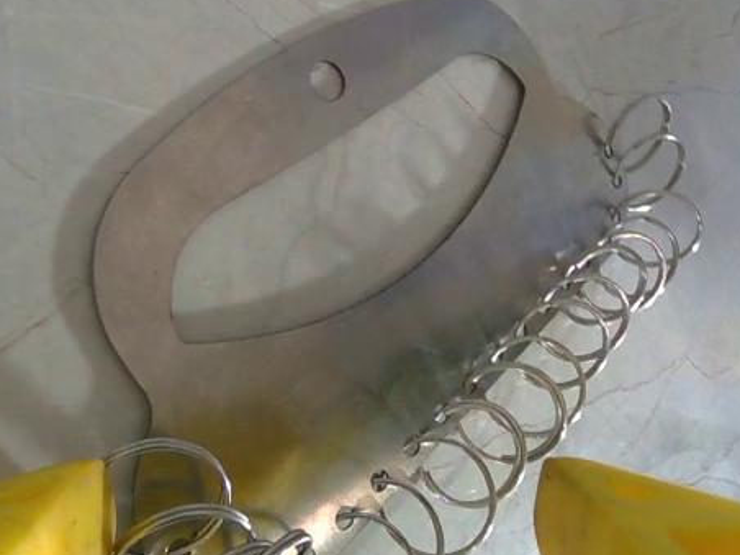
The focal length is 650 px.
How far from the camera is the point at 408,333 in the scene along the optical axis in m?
0.137

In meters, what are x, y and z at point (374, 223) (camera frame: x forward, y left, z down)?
(0.132, -0.001, -0.011)

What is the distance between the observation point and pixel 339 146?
128 mm

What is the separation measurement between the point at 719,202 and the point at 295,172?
164mm

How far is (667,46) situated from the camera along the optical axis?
0.672ft

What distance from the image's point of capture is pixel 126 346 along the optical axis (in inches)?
3.98

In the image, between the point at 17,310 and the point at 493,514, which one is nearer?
the point at 17,310

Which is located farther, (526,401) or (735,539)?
(526,401)

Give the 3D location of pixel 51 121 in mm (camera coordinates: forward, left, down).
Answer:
(95, 49, -24)

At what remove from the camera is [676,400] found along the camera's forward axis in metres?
0.199

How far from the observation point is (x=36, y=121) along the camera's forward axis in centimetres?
9.3

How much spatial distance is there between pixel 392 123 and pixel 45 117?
69 mm

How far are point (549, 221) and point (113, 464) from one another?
11.7cm

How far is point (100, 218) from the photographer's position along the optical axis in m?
0.099

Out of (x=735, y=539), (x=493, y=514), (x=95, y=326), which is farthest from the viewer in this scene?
(x=493, y=514)

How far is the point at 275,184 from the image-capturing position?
11.9 centimetres

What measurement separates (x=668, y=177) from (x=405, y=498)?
13.2 cm

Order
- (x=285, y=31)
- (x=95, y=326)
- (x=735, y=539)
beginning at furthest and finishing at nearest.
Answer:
(x=285, y=31) > (x=95, y=326) > (x=735, y=539)

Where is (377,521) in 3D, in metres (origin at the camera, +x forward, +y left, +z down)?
(0.130, -0.001, 0.049)

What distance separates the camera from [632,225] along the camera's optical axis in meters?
0.190

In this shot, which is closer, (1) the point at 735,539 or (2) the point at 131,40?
(1) the point at 735,539

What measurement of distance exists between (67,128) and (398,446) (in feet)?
0.286

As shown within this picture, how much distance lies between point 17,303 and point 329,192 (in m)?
0.060
